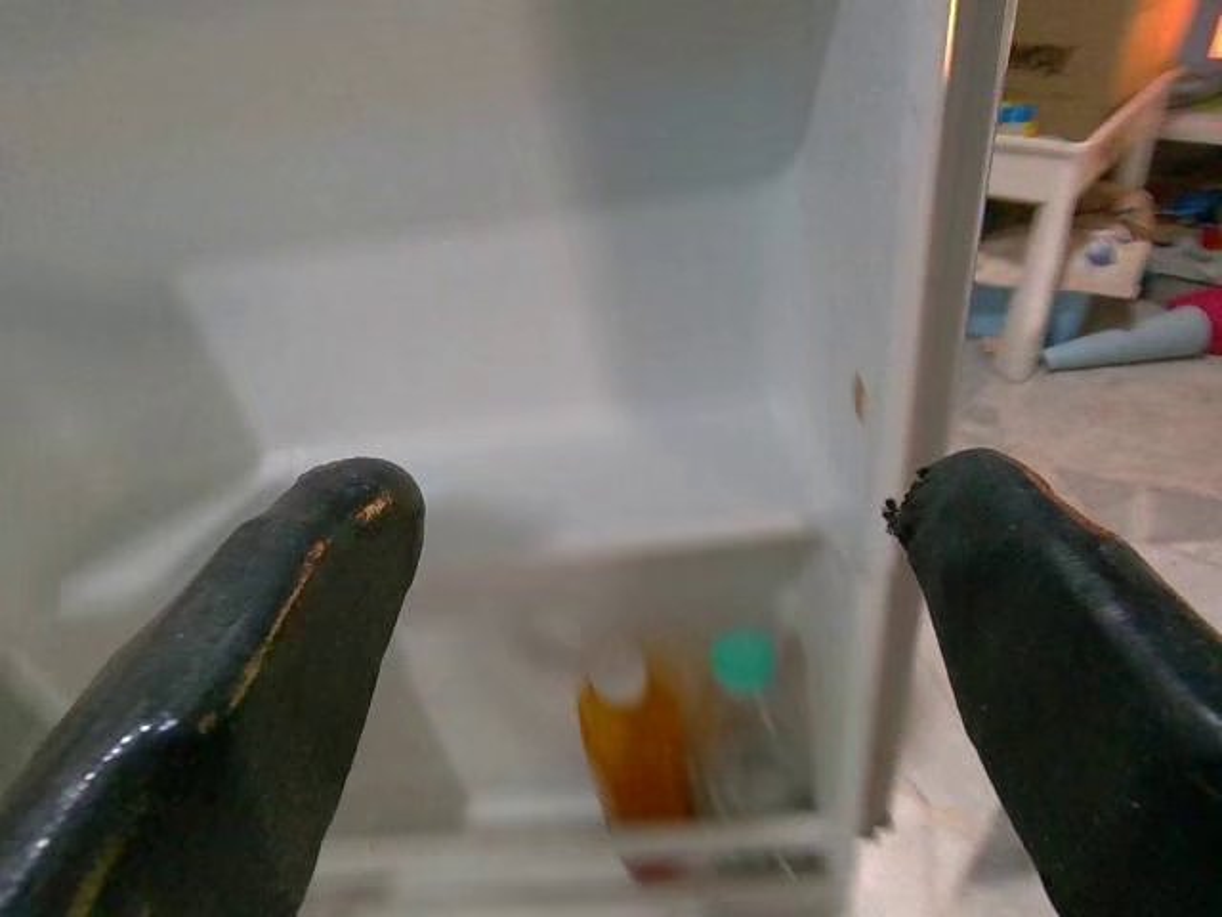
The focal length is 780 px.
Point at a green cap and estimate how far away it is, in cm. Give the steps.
Pixel: (745, 654)
Endpoints: (713, 662), (776, 662)
Span in pixels = 776 - 713 = 63 px
Actual span ≈ 2.8 cm
Depth = focal length · actual span / span in pixels = 780 · 2.8 / 63 = 34.7 cm
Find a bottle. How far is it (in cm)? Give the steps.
Pixel: (631, 707)
Endpoints: (584, 740), (684, 728)
Span in pixels = √((684 - 584)² + (740 - 728)²) = 101 px
Actual span ≈ 5.3 cm
Depth = focal length · actual span / span in pixels = 780 · 5.3 / 101 = 40.9 cm
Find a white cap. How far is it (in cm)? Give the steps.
Pixel: (617, 673)
Endpoints: (587, 674), (646, 674)
Span in pixels = 646 - 587 = 59 px
Actual span ≈ 2.9 cm
Depth = focal length · actual span / span in pixels = 780 · 2.9 / 59 = 38.3 cm
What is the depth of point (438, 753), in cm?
43.8
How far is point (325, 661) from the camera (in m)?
0.07
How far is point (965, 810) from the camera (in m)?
0.77
